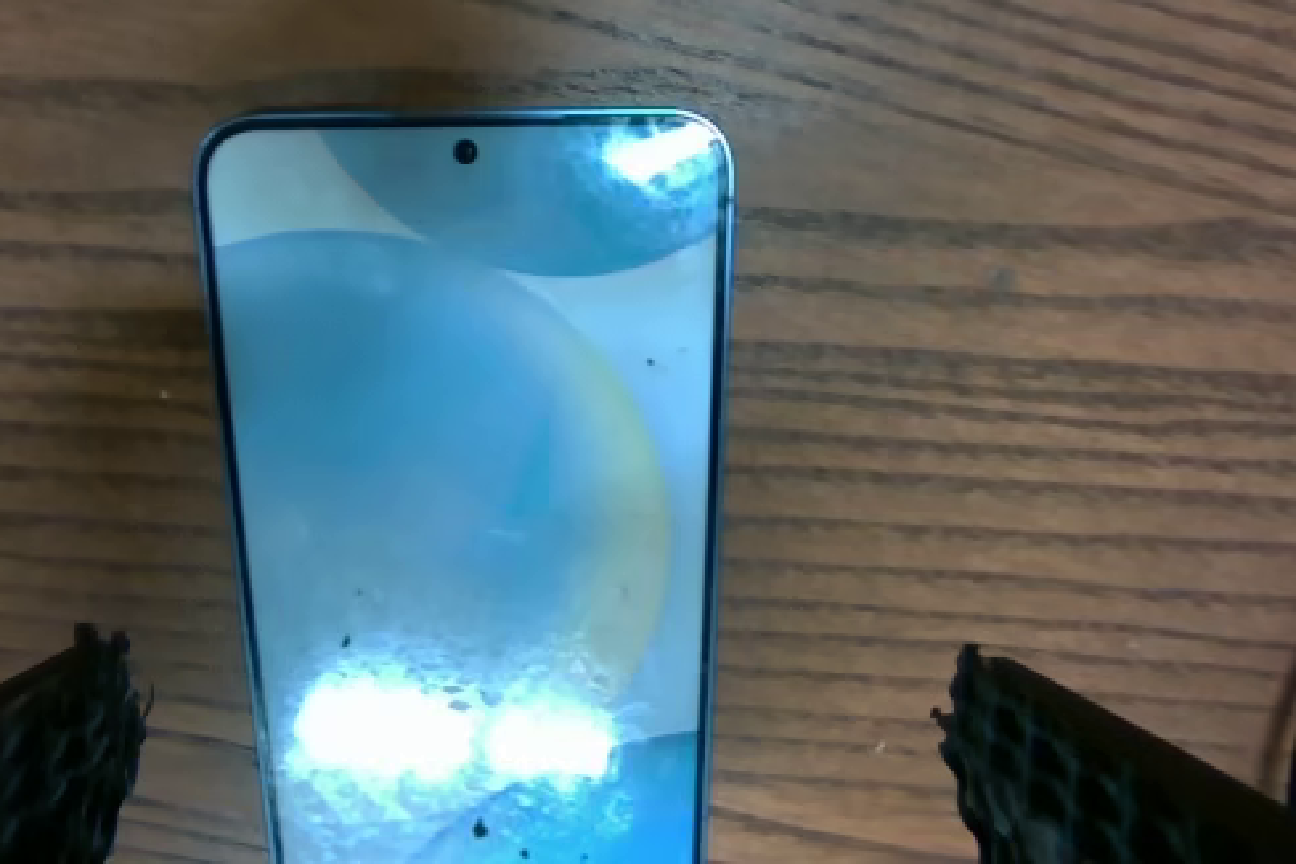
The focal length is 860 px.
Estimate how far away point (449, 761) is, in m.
0.15
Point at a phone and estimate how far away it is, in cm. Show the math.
Position in the image: (470, 263)
Opposite edges: (229, 486), (716, 486)
Apparent size = 716 - 229 = 487 px
Physical size ≈ 7.5 cm
Distance = focal length × physical size / apparent size = 860 × 7.5 / 487 = 13.2 cm
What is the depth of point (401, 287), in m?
0.12
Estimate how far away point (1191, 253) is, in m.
0.14
